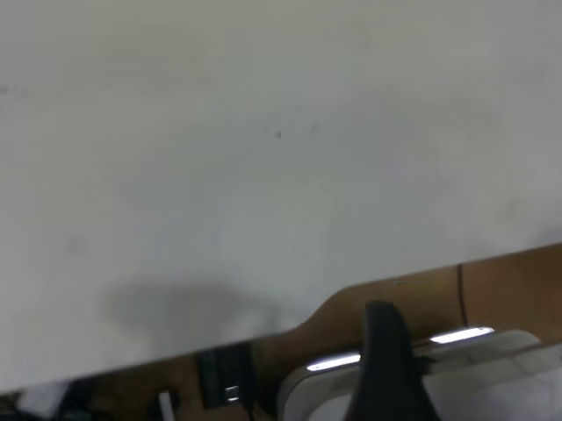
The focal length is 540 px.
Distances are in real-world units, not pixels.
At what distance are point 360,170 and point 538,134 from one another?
0.543ft

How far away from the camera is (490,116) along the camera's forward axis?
0.47 m

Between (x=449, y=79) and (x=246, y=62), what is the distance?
17.5 cm

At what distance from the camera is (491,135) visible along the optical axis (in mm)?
469

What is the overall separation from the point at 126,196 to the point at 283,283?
0.457 feet

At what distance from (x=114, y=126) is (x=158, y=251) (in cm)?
10.2

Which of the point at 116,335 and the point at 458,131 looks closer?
the point at 116,335

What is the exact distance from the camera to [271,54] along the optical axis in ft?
1.46

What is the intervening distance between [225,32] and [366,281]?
0.23m

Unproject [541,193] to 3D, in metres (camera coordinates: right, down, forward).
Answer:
(0.221, -0.021, 0.472)

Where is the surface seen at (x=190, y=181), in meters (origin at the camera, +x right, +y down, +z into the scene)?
(-0.076, -0.028, 0.422)

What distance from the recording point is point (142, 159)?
0.42m

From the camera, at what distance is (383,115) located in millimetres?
455

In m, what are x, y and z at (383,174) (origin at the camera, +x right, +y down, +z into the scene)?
(0.081, -0.036, 0.451)

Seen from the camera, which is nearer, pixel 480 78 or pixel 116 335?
pixel 116 335

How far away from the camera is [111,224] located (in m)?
0.41

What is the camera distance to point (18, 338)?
1.284ft

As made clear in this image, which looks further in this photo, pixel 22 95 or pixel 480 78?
pixel 480 78

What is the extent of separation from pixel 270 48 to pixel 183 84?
3.08 inches

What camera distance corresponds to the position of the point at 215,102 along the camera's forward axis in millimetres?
432

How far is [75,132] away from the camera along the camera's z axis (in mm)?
411
